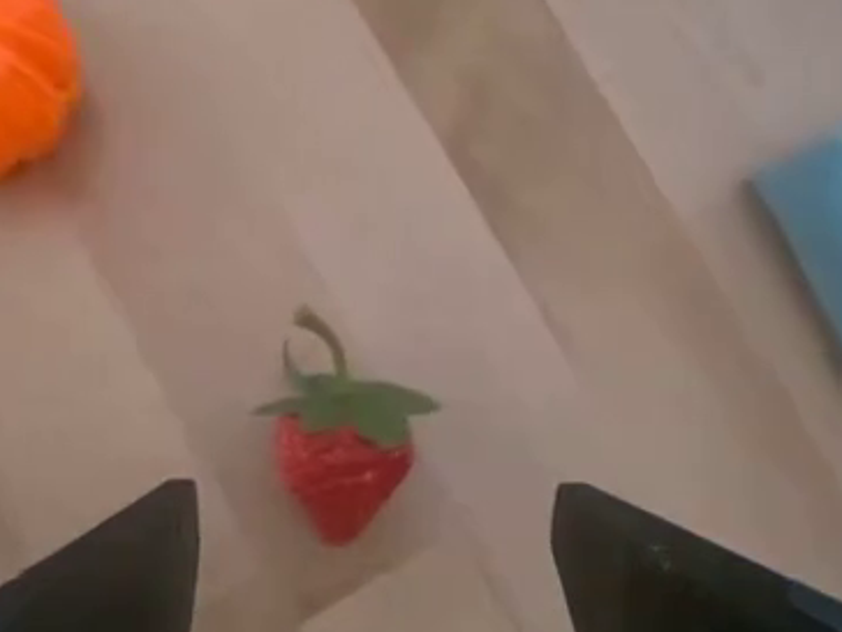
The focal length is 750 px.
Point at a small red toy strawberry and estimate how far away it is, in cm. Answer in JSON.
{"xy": [345, 447], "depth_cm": 15.9}
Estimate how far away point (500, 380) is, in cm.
19.3
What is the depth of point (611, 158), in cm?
20.4
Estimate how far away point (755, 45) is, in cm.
21.2
